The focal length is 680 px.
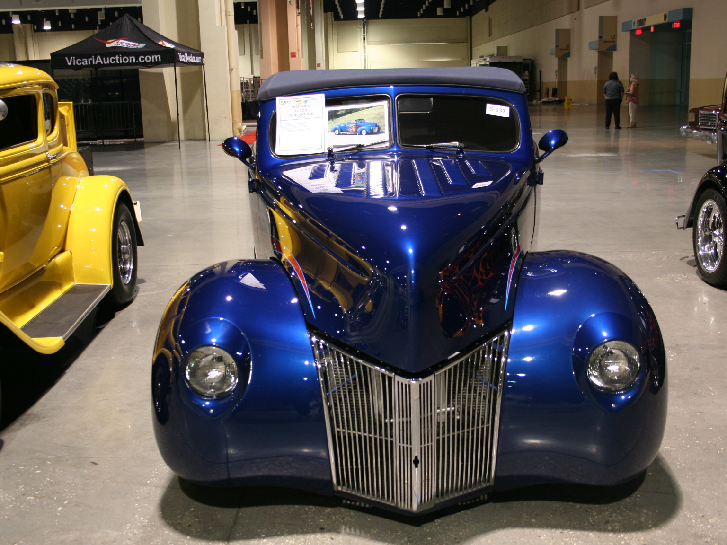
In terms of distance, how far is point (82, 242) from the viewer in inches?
170

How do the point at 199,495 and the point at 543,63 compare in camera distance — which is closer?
the point at 199,495

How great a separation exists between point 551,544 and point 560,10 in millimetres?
35564

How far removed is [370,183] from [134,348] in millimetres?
2122

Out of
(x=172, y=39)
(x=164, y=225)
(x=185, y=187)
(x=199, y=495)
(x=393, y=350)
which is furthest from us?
(x=172, y=39)

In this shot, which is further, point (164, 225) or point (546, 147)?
point (164, 225)

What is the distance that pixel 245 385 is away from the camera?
7.06 ft

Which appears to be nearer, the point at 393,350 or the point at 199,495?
the point at 393,350

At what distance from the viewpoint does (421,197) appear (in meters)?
2.46

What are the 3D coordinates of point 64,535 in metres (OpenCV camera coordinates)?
(-1.02, 0.89, 2.32)

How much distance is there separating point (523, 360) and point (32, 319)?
2.70 metres

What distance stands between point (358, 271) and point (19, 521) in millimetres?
1493

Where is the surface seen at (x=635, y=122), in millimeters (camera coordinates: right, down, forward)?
(7503, -4146, 18475)

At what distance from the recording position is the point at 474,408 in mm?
2157

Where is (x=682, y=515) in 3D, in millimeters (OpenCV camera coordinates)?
(1112, 847, 2329)

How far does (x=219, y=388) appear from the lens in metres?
2.16

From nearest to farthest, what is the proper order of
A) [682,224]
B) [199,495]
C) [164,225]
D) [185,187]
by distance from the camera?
[199,495] < [682,224] < [164,225] < [185,187]

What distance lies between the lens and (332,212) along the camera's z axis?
244 centimetres

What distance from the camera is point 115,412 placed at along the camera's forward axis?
3.26m

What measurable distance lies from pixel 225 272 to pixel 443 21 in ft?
181

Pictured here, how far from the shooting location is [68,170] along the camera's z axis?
448 cm

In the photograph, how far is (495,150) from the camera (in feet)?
10.9

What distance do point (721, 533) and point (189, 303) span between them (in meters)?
1.96
